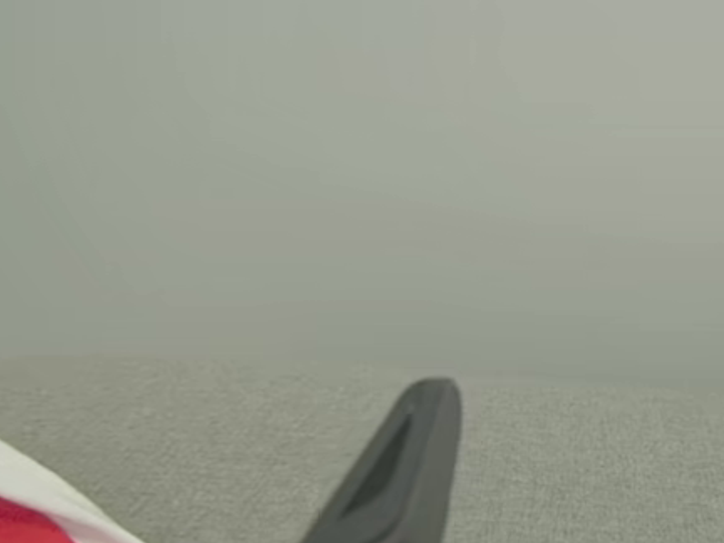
range to the point at x=666, y=2:
59.9 cm.
the point at x=597, y=347 z distance from camera:
71.6 cm.
lens-to-point at x=163, y=428 distance:
41.0 cm.
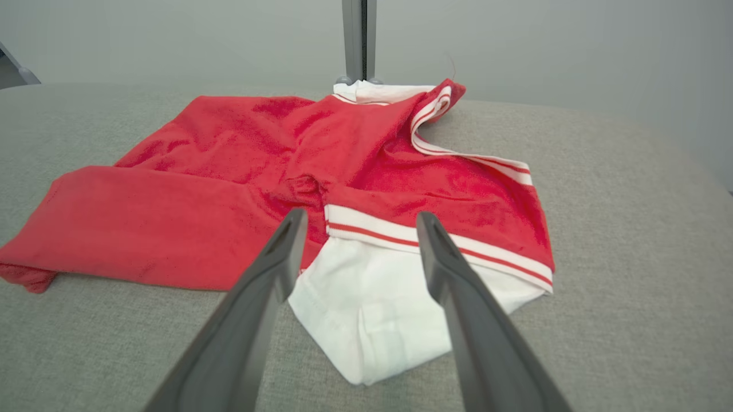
range to the point at x=355, y=27:
55.1 cm.
the garment near x=229, y=171 z distance from camera:
22.7 cm.
lens-to-point at x=288, y=160 distance:
24.1 cm.
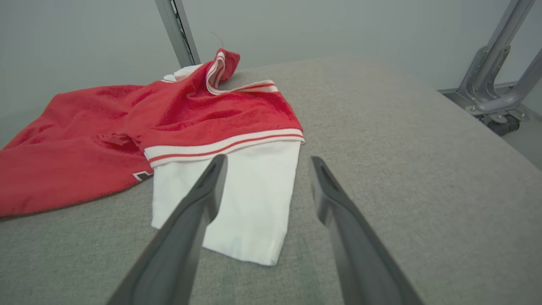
range to the sleeve near x=241, y=198:
17.6 cm.
the red garment near x=85, y=135 z distance from camera:
23.6 cm.
lens-to-point at x=456, y=141 distance:
21.0 cm.
